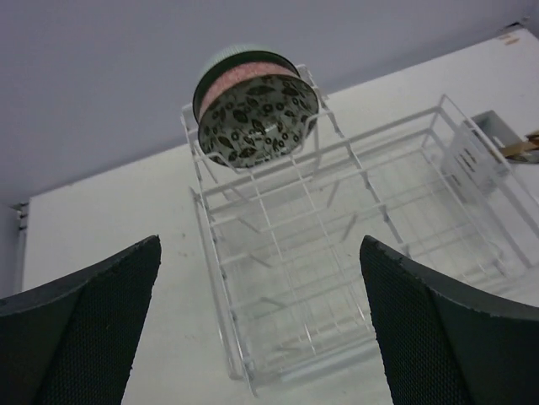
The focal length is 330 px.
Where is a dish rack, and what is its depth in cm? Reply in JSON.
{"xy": [285, 223], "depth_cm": 55.9}
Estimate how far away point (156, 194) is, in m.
0.64
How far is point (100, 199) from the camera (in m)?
0.65
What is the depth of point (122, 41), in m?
0.49
